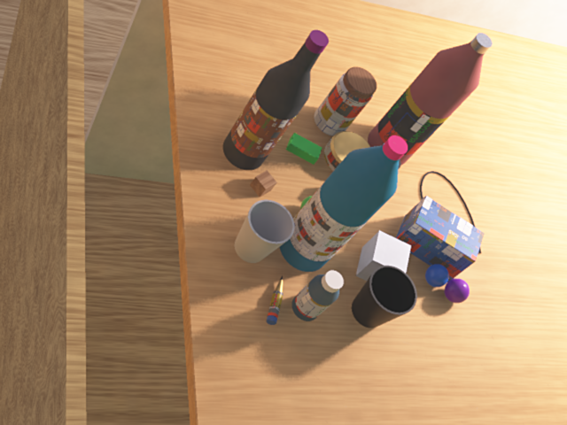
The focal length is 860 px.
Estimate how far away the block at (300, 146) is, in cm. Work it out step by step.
Actual size ≈ 5.7 cm
Edges: (289, 140), (318, 156)
Size in pixels = √((318 - 289)² + (156 - 140)²) = 33 px
Depth = focal length × actual size / size in pixels = 860 × 5.7 / 33 = 148.5 cm
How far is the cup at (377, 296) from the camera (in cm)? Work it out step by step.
Actual size ≈ 10.6 cm
Edges: (351, 310), (411, 280)
Size in pixels = √((411 - 351)² + (310 - 280)²) = 67 px
Depth = focal length × actual size / size in pixels = 860 × 10.6 / 67 = 136.1 cm
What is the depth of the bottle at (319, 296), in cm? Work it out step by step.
Actual size ≈ 4.7 cm
Edges: (307, 284), (329, 306)
Size in pixels = √((329 - 307)² + (306 - 284)²) = 31 px
Depth = focal length × actual size / size in pixels = 860 × 4.7 / 31 = 130.4 cm
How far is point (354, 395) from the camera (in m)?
1.31
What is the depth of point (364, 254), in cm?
143.3
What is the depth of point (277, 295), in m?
1.33
